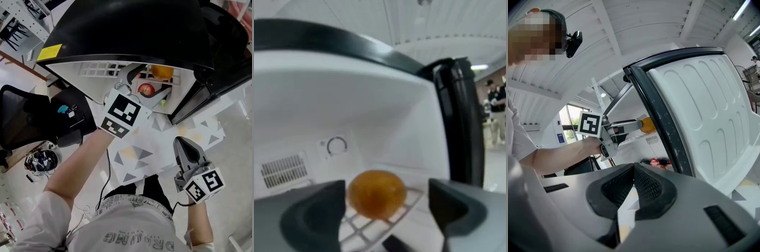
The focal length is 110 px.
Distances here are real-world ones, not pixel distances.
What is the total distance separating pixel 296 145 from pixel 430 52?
3.446 m

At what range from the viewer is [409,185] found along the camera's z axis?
166mm

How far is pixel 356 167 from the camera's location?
0.258 metres

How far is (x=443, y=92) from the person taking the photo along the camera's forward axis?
0.402 feet

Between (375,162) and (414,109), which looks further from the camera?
(375,162)

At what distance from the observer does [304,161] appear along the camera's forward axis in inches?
7.52

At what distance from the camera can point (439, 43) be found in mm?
1893

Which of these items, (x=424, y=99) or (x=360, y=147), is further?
(x=360, y=147)

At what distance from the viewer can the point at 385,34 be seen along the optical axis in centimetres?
172.1

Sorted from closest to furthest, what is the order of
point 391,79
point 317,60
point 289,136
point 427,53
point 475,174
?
point 317,60 < point 391,79 < point 475,174 < point 289,136 < point 427,53

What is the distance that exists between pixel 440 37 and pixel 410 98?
2941mm

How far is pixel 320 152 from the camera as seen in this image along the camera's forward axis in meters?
0.214

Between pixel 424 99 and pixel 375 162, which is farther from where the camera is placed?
pixel 375 162

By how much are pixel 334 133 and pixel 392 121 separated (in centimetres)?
14.2

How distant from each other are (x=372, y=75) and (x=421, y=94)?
0.265 ft

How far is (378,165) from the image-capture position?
21.8 centimetres

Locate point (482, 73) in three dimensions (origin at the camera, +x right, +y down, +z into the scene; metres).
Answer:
(4.364, -2.306, 3.298)

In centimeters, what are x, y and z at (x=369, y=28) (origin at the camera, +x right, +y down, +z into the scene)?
(-19.8, -169.6, 152.8)

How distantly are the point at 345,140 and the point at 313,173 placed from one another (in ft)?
0.330

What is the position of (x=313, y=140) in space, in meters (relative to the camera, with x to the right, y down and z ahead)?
(-0.137, 0.029, 0.207)

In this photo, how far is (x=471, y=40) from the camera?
5.633 ft

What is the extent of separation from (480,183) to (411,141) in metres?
0.117

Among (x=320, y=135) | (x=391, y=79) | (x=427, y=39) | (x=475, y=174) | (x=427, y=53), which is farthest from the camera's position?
(x=427, y=53)
